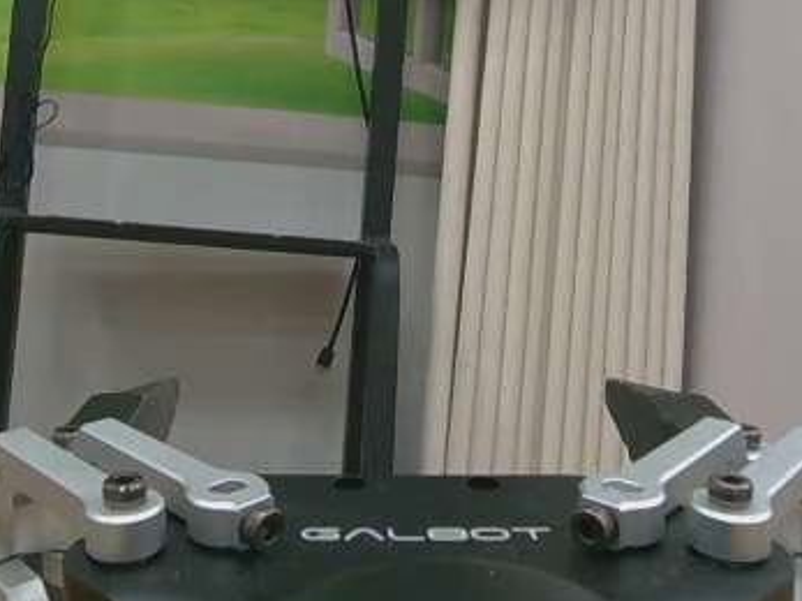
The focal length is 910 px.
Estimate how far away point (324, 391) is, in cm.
144.0
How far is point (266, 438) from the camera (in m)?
1.43
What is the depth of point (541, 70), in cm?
132.3
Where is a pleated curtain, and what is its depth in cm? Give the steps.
Pixel: (581, 42)
Edge pixels: (486, 43), (693, 57)
Size in the image = sqrt((693 - 486)^2 + (57 - 43)^2) = 207 px
Physical size: about 31.2 cm
Depth = focal length * physical size / size in the image = 910 * 31.2 / 207 = 137.2 cm
